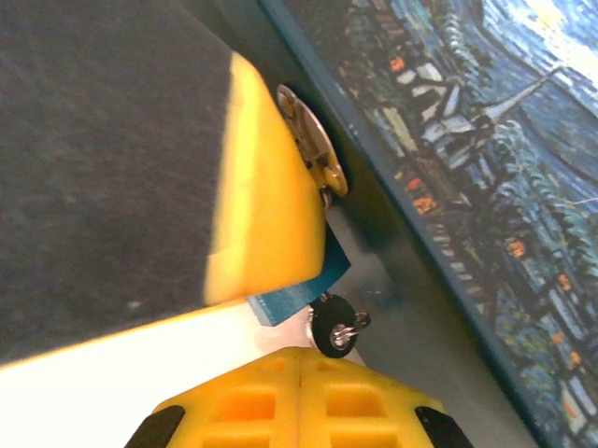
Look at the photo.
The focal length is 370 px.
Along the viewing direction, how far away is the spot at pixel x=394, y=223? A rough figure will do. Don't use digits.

Six centimetres.

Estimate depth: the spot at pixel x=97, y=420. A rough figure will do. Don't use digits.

Eleven centimetres.

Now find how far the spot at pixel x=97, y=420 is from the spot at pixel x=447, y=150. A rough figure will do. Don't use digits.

Thirteen centimetres.

